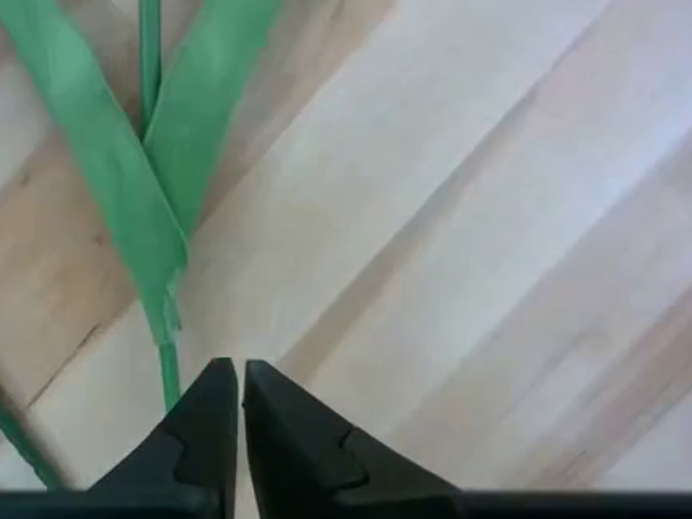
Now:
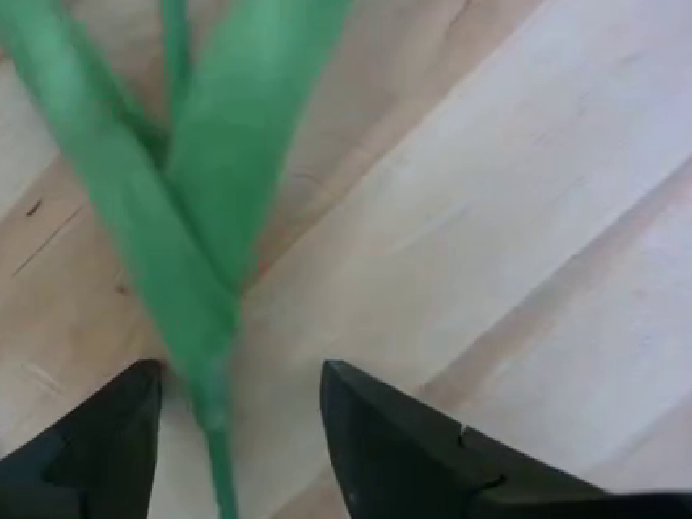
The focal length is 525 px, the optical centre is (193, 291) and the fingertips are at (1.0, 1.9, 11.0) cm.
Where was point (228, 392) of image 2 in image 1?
[183, 308]
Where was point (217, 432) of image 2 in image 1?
[168, 344]
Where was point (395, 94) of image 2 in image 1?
[293, 75]
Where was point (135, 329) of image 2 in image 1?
[110, 272]
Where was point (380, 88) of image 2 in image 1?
[284, 71]
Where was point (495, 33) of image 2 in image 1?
[361, 30]
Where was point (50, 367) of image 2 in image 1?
[46, 305]
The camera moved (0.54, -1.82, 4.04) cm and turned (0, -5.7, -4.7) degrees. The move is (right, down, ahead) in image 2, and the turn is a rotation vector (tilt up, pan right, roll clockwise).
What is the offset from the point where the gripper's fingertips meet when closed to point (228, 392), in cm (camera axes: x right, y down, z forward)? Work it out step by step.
In image 1: (183, 308)
Lens distortion: small
Corrected for the turn = (183, 308) rotated by (0, 5.7, 4.7) degrees = (234, 309)
Disparity in y = 309 - 392 = -83 px
Pixels from centre = 309 - 291 = 18 px
Depth = (focal length * move down - pixels from centre * move ahead) / disparity = (525 * (-1.82) - 18 * 4.04) / (-83) = (-955.5 - 72.72) / (-83) = -1028.22 / (-83) = 12.4 cm
Right of the camera = (x - centre x) * depth / focal length = (228 - 193) * 12.4 / 525 = 0.8 cm
Down from the camera = (y - centre y) * depth / focal length = (392 - 291) * 12.4 / 525 = 2.4 cm
From the fingertips = (right, down, depth) - fingertips = (0.8, 2.4, 12.4) - (1.0, 1.9, 11.0) = (-0.2, 0.5, 1.4) cm
If I closed now, would that point be between the fingertips? maybe
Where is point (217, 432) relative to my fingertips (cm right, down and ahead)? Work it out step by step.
In image 1: (168, 344)
Lens distortion: small
Corrected for the turn = (168, 344) rotated by (0, 5.7, 4.7) degrees = (216, 344)
Disparity in y = 344 - 432 = -88 px
Pixels from centre = 344 - 291 = 53 px
Depth = (focal length * move down - pixels from centre * move ahead) / disparity = (525 * (-1.82) - 53 * 4.04) / (-88) = (-955.5 - 214.12) / (-88) = -1169.62 / (-88) = 13.3 cm
Right of the camera = (x - centre x) * depth / focal length = (217 - 193) * 13.3 / 525 = 0.6 cm
Down from the camera = (y - centre y) * depth / focal length = (432 - 291) * 13.3 / 525 = 3.6 cm
From the fingertips = (right, down, depth) - fingertips = (0.6, 3.6, 13.3) - (1.0, 1.9, 11.0) = (-0.4, 1.7, 2.3) cm
If I closed now, would that point be between the fingertips? no
